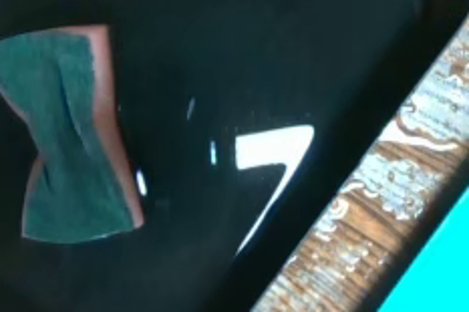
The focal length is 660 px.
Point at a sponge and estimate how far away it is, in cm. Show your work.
Position in the image: (47, 67)
Edges: (42, 30), (82, 240)
Apparent size = sqrt((82 - 42)^2 + (240 - 30)^2) = 214 px
True size: about 9.1 cm
Distance from the camera = focal length * true size / apparent size = 660 * 9.1 / 214 = 28.1 cm
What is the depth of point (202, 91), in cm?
30.9
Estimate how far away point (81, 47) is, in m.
0.272
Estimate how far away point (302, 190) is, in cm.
31.9
